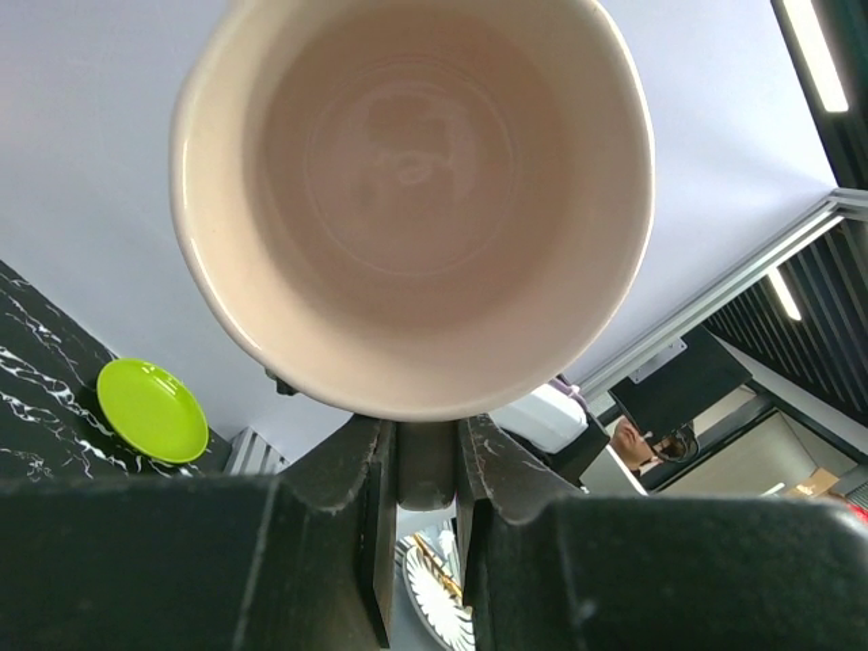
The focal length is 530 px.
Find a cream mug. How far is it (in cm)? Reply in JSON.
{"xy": [414, 179], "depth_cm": 13.1}
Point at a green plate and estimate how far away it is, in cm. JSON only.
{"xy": [145, 403], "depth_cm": 64.1}
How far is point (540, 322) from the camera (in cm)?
11.5
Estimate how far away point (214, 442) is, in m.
0.73
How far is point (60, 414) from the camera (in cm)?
53.4
